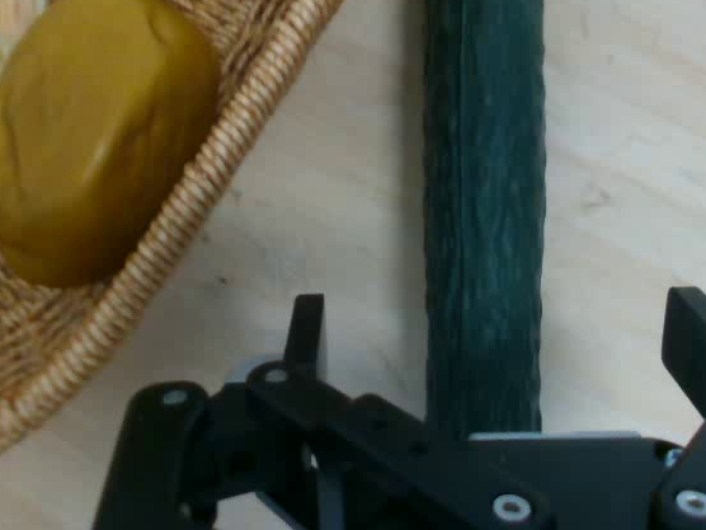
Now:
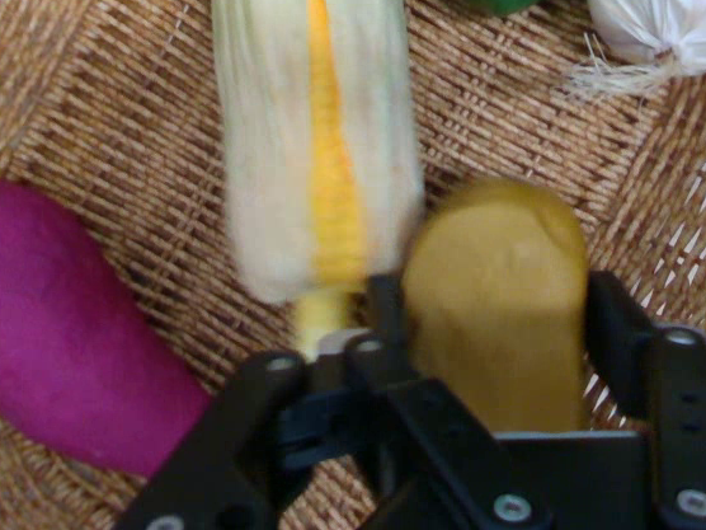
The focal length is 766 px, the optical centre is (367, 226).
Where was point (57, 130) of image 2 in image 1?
out of view
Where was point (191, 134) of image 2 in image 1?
out of view
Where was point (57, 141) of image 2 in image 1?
out of view
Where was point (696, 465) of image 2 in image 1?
on the gripper
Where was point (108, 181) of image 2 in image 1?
out of view
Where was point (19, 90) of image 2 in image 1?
out of view
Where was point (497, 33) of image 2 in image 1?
out of view
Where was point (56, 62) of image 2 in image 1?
out of view
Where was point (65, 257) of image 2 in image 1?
out of view
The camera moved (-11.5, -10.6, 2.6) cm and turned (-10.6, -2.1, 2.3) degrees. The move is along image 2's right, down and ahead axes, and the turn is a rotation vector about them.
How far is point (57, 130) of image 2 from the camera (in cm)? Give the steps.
Same point in image 1: out of view, so can't triangulate
Estimated depth ≈ 24.5 cm
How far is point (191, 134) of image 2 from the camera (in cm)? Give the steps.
Same point in image 1: out of view, so can't triangulate
Estimated depth ≈ 24.3 cm
